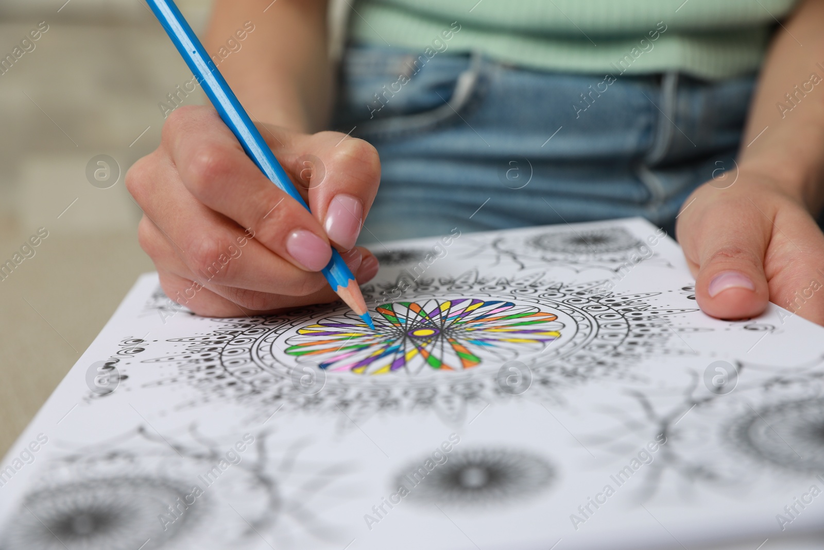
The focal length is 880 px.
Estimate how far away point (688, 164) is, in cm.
62.9
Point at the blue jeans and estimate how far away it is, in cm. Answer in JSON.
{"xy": [530, 142], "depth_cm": 60.8}
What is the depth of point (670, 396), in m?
0.362
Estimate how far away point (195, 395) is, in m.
0.384
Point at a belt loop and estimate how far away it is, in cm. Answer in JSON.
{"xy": [664, 119], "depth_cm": 59.3}
